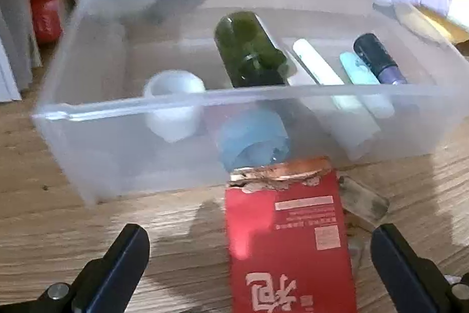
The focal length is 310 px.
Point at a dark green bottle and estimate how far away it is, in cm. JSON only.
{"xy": [251, 54], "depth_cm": 19.2}
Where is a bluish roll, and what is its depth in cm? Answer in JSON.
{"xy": [253, 134], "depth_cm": 14.2}
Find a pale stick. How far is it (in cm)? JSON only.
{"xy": [318, 64], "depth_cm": 23.8}
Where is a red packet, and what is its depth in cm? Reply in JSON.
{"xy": [294, 302], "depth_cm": 11.9}
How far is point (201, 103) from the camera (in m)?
0.11
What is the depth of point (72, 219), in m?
0.15
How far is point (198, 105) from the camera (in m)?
0.11
